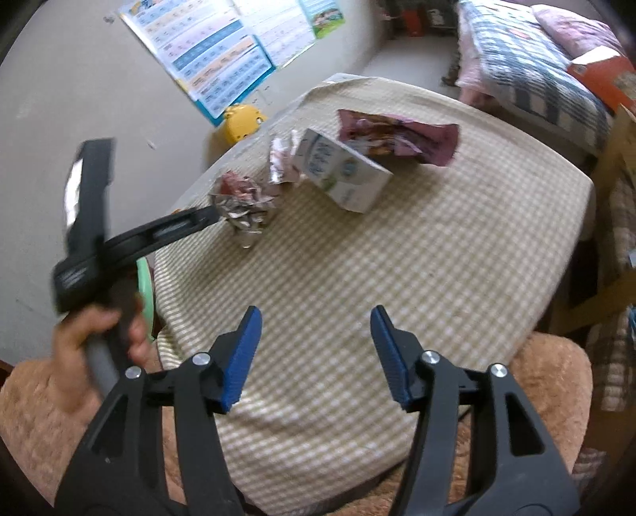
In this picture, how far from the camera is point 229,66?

62.8 centimetres

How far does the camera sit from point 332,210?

27.0 centimetres

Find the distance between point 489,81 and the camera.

23.1 centimetres

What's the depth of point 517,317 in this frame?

14.6 centimetres

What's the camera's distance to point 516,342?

13.8 centimetres

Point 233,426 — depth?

19.2 centimetres

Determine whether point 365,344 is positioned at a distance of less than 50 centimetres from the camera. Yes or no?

Yes

